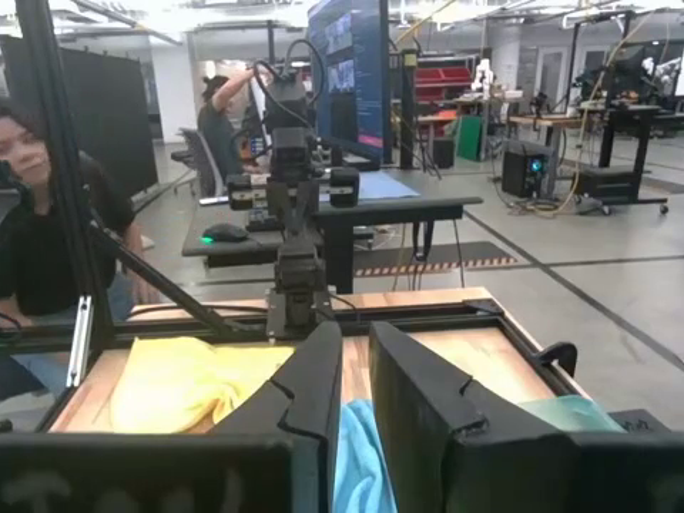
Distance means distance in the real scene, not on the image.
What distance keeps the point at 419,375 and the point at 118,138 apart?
445.7 cm

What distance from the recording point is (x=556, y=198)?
191.29 inches

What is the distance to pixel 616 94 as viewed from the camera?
4.506m

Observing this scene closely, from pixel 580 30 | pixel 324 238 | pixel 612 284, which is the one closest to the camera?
pixel 324 238

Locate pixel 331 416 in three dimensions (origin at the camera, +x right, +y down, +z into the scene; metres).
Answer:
(-0.002, 0.025, 0.071)

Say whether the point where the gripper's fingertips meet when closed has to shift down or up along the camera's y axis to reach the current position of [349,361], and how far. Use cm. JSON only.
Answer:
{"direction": "down", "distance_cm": 15.4}

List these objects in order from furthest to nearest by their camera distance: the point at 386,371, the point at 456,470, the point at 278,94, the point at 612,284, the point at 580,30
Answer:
the point at 580,30
the point at 612,284
the point at 278,94
the point at 386,371
the point at 456,470

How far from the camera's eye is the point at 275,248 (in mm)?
1153

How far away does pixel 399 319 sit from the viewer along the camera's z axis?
88.9cm

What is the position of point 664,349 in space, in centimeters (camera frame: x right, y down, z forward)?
(164.0, 47.6, 244.4)

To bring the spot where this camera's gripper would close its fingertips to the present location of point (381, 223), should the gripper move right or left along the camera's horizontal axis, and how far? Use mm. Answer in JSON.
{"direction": "right", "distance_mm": 99}

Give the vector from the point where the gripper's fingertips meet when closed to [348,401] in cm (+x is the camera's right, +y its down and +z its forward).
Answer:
(0.5, 19.0, 55.9)

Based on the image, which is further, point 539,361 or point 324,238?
point 324,238

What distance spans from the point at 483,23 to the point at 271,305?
5399mm

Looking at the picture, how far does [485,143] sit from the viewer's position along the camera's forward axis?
567.5cm

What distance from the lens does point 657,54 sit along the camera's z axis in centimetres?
448.6

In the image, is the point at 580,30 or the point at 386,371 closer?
the point at 386,371

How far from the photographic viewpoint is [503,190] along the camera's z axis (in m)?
5.352

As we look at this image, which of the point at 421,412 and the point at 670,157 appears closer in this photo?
the point at 421,412

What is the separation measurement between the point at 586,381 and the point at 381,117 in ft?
5.915

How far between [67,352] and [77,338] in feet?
0.302

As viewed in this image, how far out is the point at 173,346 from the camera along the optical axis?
31.39 inches

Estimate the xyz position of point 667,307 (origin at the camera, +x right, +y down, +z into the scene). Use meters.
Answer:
(1.941, 0.303, 2.871)

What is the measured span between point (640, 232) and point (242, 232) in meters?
4.088

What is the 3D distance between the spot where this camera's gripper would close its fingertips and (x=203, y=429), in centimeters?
58.5

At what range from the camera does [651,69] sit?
448.5 centimetres

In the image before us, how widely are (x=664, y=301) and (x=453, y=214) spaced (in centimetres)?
238.1
